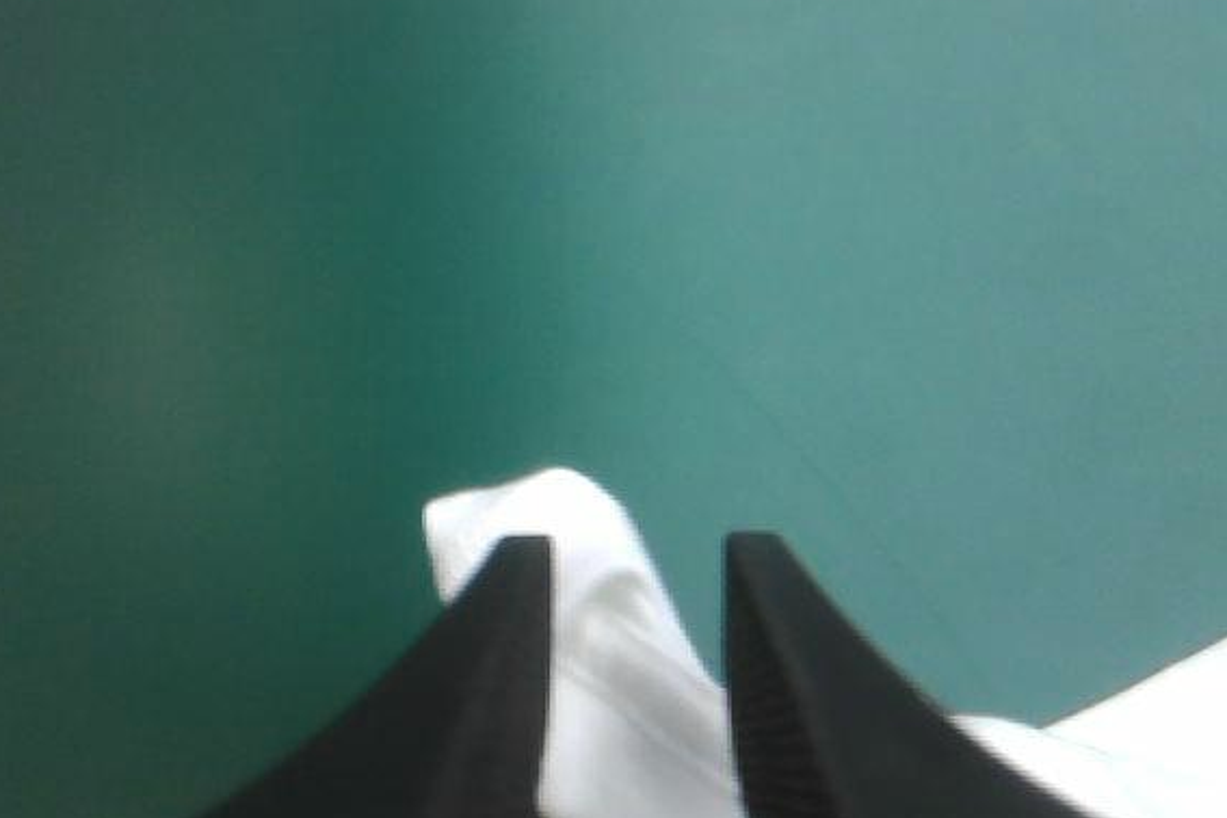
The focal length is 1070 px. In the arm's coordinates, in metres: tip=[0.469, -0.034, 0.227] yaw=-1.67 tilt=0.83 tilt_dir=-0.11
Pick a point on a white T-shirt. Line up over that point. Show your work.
White T-shirt: at (626, 749)
Spot straight below the gripper: (643, 736)
Gap right in the image ≈ -0.004 m
Gap up in the image ≈ -0.002 m
Image right, in the arm's axes = (cos(yaw), sin(yaw)) = (cos(-1.67), sin(-1.67)) = (-0.099, -0.995)
Image up, in the arm's axes = (-sin(yaw), cos(yaw)) = (0.995, -0.099)
Move = gap right × image right + gap up × image up = -0.004 × (-0.099, -0.995) + (-0.002) × (0.995, -0.099) = (-0.002, 0.004) m
Target = tip + move = (0.469, -0.034) + (-0.002, 0.004) = (0.467, -0.030) m
Distance to move = √((-0.002)² + 0.004²) = 0.004 m
Lined up already (within 0.02 m)? 0.004 < 0.02, so yes
